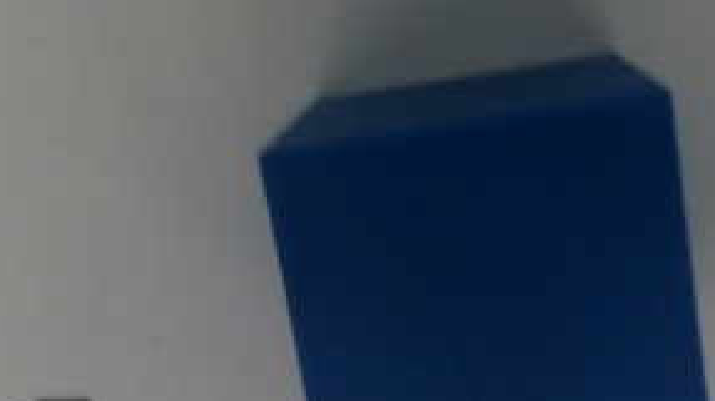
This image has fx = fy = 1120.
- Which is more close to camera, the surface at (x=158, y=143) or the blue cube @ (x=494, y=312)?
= blue cube @ (x=494, y=312)
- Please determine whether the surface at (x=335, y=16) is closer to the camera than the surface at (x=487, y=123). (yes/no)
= No.
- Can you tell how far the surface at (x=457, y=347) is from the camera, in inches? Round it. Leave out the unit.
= 5
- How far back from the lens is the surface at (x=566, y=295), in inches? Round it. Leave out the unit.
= 5
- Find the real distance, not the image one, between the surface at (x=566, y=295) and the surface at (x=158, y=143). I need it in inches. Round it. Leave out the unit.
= 3
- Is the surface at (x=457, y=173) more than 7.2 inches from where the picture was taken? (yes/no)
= No.
